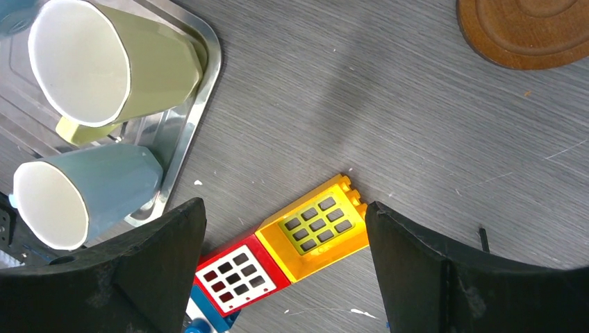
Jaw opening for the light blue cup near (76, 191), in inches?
It measures about 2.9 in.
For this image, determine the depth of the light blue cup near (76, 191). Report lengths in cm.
I'd estimate 23.9 cm.
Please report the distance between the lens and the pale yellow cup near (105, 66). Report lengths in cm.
24.1 cm or so.
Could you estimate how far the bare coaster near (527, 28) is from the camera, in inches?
Its depth is about 8.3 in.
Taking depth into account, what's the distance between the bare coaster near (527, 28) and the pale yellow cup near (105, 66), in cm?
32.0 cm or so.
